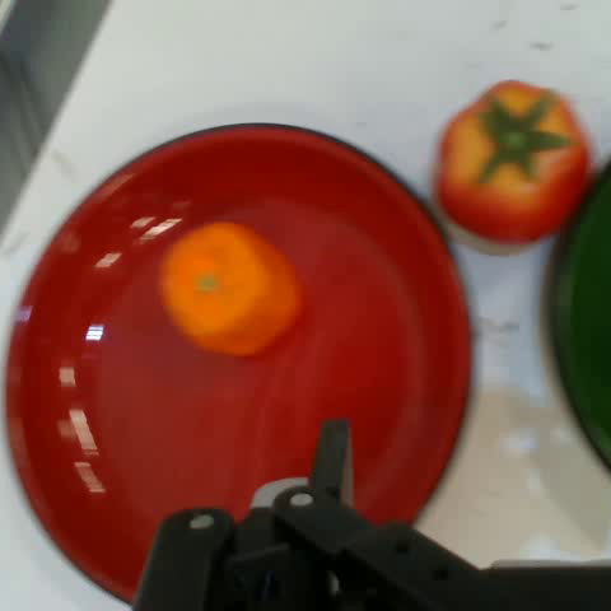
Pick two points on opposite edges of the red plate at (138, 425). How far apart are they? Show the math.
True size: about 24.1 cm
Opposite edges: (8, 409), (459, 283)
Size in pixels = sqrt((459 - 8)^2 + (409 - 283)^2) = 468 px
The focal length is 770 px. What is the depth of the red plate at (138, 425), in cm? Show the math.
Distance = focal length * true size / size in pixels = 770 * 24.1 / 468 = 39.7 cm
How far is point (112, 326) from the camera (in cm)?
43.1
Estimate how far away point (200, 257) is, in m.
0.383
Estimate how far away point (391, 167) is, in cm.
41.8
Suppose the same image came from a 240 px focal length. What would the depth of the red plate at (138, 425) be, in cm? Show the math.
Distance = focal length * true size / size in pixels = 240 * 24.1 / 468 = 12.4 cm
